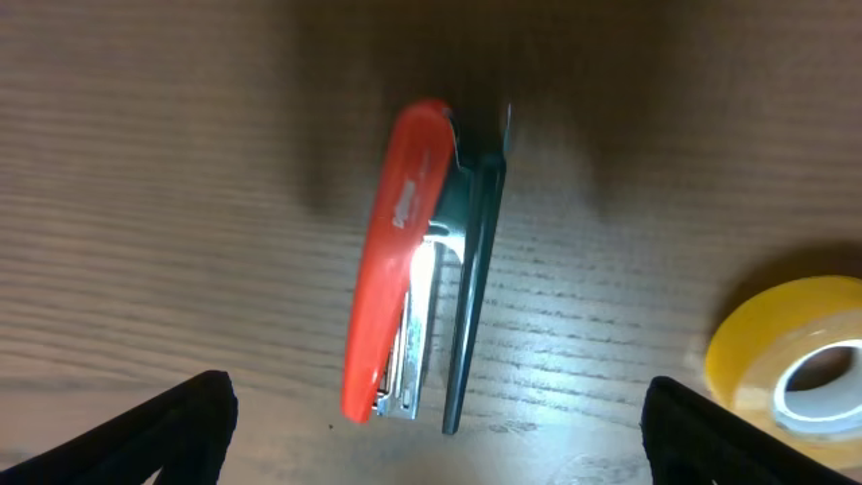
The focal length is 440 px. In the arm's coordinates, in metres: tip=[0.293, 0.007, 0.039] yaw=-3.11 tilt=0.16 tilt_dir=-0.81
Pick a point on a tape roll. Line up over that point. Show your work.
Tape roll: at (798, 321)
Where the gripper would land: (449, 293)
Error right in the image ≈ 0.097 m
Error up in the image ≈ 0.006 m (as if seen from straight overhead; perspective puts the point's pixel below the landing spot)
Image right, in the arm's axes = (cos(yaw), sin(yaw)) = (cos(-3.11), sin(-3.11)) = (-1.000, -0.032)
Image up, in the arm's axes = (-sin(yaw), cos(yaw)) = (0.032, -1.000)
Move = error right × image right + error up × image up = 0.097 × (-1.000, -0.032) + 0.006 × (0.032, -1.000) = (-0.097, -0.009) m
Goal = tip + move = (0.293, 0.007) + (-0.097, -0.009) = (0.196, -0.002) m
Length of the move = √((-0.097)² + (-0.009)²) = 0.097 m
Lined up to begin with (within 0.02 m)? 0.097 ≥ 0.02, so no
